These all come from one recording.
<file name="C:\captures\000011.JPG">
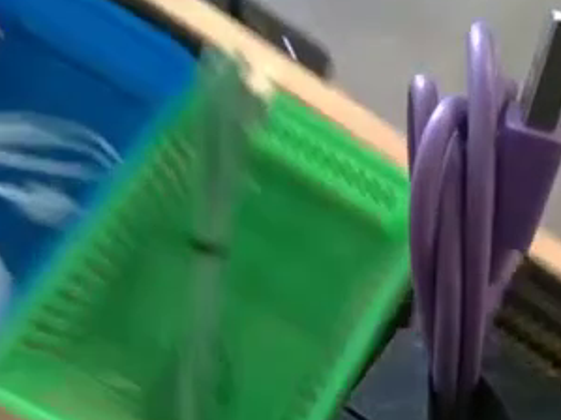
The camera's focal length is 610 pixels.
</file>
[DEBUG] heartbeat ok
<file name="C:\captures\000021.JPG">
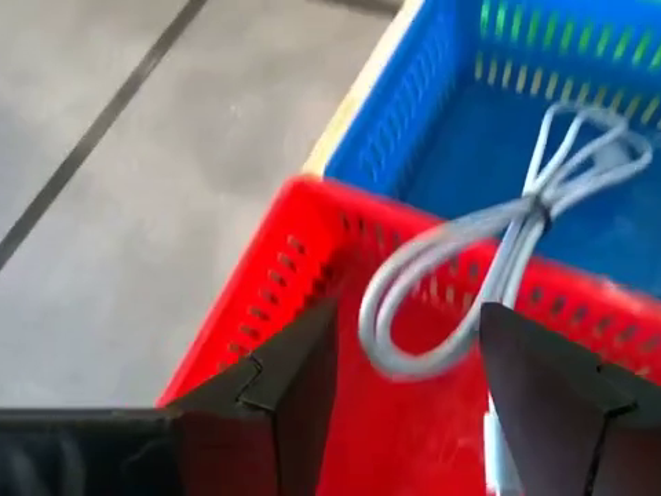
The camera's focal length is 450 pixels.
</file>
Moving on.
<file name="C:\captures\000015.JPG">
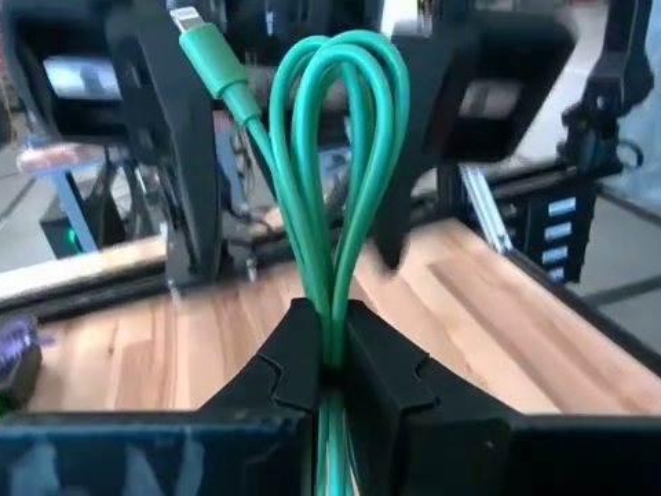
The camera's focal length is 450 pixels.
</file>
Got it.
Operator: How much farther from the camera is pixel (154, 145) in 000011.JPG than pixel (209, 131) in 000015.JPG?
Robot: 139mm
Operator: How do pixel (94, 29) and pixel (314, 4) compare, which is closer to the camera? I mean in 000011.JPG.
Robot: Pixel (94, 29)
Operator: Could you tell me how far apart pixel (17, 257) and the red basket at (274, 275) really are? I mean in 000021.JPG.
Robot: 1655mm
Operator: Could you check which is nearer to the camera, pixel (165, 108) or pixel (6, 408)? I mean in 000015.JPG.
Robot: Pixel (165, 108)
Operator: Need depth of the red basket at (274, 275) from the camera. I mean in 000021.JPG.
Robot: 157mm
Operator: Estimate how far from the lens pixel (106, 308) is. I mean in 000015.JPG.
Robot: 591mm
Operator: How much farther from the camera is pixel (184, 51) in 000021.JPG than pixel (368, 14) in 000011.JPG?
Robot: 284mm
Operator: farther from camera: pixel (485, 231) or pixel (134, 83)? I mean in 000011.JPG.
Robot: Pixel (134, 83)
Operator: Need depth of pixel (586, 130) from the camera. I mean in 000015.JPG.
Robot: 720mm
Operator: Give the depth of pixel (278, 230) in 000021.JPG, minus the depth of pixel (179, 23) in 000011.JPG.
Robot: -172mm
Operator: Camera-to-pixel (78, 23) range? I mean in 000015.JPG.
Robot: 134mm
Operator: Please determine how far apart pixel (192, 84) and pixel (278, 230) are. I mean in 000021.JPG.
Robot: 1610mm
